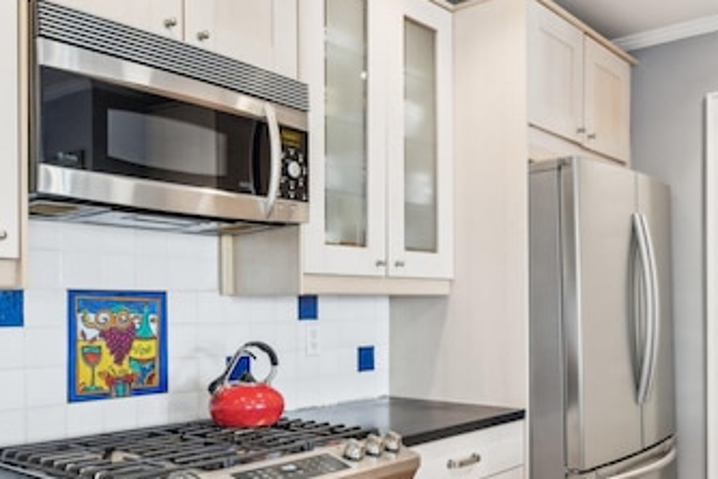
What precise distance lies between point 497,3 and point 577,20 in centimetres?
41

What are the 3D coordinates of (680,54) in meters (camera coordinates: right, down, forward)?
(1.40, -0.80, 3.37)

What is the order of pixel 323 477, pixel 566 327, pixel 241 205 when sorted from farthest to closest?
pixel 566 327 > pixel 241 205 > pixel 323 477

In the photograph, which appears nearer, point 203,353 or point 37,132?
point 37,132

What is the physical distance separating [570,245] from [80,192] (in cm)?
152

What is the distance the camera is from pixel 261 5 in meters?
2.23

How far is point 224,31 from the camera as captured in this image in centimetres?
213

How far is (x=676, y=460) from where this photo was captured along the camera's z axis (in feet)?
10.2

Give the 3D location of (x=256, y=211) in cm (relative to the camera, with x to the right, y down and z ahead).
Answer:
(-26, -7, 211)

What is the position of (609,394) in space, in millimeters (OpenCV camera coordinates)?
(874, 539, 2618)

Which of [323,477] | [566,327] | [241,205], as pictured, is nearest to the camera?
[323,477]

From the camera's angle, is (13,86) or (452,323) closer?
(13,86)

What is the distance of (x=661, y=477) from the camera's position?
2919 millimetres

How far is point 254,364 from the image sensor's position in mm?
2558

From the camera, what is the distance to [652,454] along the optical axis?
285 cm

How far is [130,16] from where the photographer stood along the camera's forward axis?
6.31 ft

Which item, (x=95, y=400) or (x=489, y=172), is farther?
(x=489, y=172)

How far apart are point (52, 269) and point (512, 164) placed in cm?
149

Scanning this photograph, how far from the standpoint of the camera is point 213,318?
2.44 metres

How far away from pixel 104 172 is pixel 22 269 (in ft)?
0.92

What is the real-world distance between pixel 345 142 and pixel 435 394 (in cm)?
99

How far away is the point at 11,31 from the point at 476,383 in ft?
5.84

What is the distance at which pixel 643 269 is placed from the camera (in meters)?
2.80
